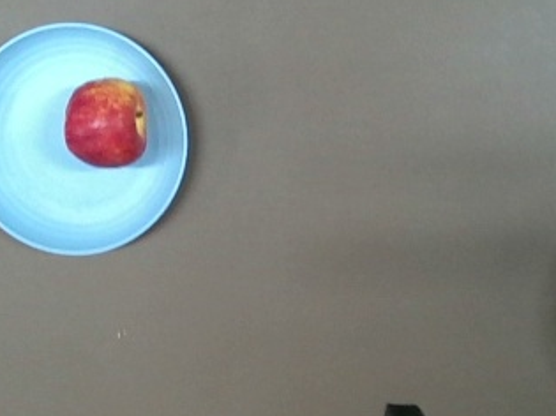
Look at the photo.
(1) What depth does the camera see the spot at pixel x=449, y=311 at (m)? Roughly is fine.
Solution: About 0.63 meters
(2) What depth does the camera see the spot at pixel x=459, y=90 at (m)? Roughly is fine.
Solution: About 0.61 meters
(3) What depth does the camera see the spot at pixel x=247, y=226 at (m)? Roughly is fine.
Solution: About 0.62 meters
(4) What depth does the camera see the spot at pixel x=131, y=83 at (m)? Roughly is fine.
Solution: About 0.55 meters
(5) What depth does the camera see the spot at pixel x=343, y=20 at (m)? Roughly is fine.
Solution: About 0.59 meters
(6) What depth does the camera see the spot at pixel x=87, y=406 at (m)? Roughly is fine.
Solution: About 0.63 meters
